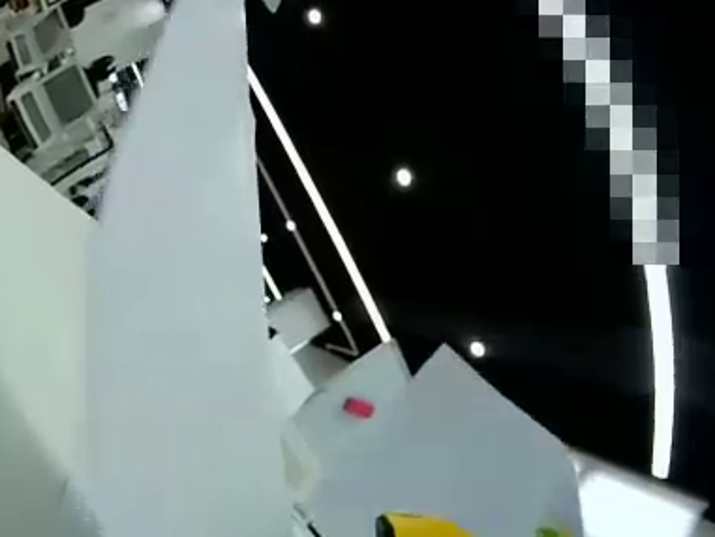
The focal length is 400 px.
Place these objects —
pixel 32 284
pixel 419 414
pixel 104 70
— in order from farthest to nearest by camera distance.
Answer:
pixel 104 70, pixel 419 414, pixel 32 284

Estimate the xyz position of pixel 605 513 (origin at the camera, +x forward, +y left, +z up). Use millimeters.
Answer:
(2032, -1858, -1651)

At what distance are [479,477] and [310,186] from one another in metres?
4.204

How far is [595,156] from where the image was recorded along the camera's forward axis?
198.0 centimetres

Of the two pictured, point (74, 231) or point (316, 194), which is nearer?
point (74, 231)

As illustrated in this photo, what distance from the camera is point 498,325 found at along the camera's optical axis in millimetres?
3290

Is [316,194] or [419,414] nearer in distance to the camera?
[419,414]

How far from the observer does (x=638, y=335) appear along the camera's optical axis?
2.156 m

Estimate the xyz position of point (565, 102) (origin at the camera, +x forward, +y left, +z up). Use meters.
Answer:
(1.959, -1.225, 1.018)

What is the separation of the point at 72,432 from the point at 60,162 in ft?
11.969

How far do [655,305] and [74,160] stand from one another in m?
4.310

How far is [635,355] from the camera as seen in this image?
222.9cm

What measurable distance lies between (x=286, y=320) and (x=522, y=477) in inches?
225.25

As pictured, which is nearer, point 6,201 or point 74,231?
point 6,201

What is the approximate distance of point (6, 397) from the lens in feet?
0.392

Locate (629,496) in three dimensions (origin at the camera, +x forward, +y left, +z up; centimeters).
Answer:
(203.6, -207.1, -154.6)

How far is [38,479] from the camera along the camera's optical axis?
107 mm

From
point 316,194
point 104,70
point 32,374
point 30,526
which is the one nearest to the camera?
point 30,526

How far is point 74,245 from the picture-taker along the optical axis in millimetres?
414

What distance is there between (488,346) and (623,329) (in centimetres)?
141.5

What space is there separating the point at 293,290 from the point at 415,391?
225.90 inches

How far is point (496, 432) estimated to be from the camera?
1.168 feet

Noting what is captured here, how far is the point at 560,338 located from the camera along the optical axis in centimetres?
277.6
